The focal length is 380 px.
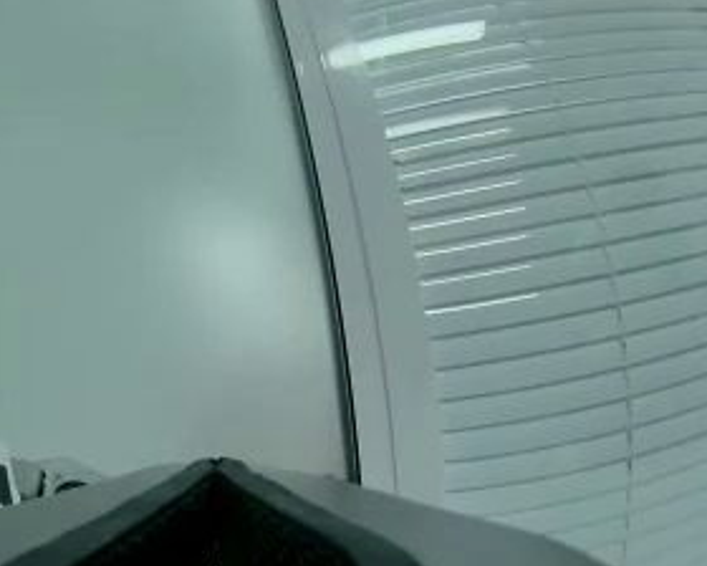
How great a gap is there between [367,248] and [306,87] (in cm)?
14.1

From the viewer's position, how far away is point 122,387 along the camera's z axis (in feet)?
0.968

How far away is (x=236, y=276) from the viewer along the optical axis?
0.300 meters

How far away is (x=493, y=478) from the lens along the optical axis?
0.265 m

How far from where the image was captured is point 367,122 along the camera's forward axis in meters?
0.286

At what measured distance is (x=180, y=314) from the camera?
30.0 centimetres

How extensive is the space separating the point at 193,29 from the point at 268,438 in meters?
0.406

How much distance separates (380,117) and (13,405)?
0.472 metres

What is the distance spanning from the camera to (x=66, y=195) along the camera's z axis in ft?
1.045

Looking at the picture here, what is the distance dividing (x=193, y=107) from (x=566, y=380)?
1.260 ft

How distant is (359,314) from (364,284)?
0.021 m

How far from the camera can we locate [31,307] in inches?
12.13

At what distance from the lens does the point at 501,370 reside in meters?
0.273

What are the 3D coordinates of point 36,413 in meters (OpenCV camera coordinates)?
(-0.321, 0.146, 0.296)

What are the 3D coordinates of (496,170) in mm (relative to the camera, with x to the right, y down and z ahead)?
(109, -81, 288)

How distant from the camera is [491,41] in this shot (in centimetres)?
29.8

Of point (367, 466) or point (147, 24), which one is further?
point (147, 24)

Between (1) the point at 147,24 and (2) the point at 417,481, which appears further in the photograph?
(1) the point at 147,24

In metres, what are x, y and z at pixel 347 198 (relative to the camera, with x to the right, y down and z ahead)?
(-0.003, -0.061, 0.279)

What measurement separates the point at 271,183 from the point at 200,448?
0.233 meters
